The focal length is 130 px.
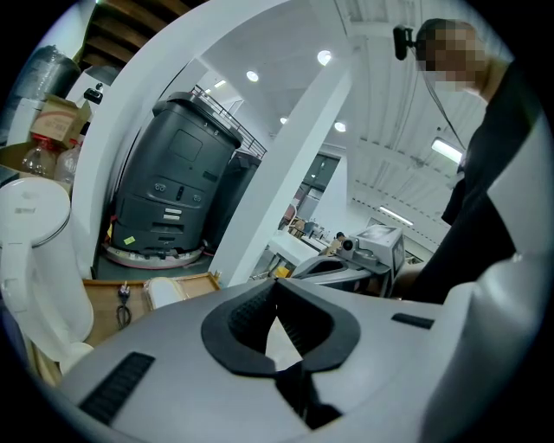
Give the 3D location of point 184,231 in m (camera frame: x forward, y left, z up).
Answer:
(0.757, 0.601, -0.083)

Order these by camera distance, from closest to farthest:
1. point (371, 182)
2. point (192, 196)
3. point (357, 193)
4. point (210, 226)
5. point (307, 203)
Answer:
point (192, 196), point (210, 226), point (371, 182), point (357, 193), point (307, 203)

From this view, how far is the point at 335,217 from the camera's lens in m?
5.285

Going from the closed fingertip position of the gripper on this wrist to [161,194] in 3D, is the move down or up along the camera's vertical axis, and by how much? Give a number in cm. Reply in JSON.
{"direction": "up", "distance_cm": 18.3}

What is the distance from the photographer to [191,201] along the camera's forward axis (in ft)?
2.343

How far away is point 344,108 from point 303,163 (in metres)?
1.703

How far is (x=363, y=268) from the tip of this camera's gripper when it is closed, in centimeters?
12.3

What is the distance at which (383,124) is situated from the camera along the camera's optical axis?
137.5 cm

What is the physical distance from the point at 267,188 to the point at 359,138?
7.900ft

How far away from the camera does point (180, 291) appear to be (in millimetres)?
295

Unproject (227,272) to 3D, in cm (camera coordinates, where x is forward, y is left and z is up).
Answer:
(82.7, 33.4, -36.6)

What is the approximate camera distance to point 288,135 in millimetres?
779

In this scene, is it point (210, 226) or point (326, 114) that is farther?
point (210, 226)

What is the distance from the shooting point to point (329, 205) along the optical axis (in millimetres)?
5500

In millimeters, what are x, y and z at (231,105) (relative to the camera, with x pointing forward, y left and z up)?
(4407, 1909, 4876)

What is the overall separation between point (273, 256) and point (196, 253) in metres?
0.940

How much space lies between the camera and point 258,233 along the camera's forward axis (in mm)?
792

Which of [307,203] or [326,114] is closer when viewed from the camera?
[326,114]

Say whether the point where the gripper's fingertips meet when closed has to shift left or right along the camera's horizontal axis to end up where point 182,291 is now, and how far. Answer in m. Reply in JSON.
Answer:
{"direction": "left", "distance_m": 0.281}

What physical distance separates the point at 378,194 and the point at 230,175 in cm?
437.9

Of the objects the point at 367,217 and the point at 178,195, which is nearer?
the point at 178,195

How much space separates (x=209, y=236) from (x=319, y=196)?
5.667 meters

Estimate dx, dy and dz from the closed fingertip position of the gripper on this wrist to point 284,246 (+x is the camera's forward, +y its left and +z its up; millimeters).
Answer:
(859, -56, -153)

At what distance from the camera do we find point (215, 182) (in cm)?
80.9

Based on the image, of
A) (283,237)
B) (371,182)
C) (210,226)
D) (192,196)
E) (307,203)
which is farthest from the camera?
(307,203)

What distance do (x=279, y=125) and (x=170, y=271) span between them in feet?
23.078

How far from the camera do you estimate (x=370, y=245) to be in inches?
6.73
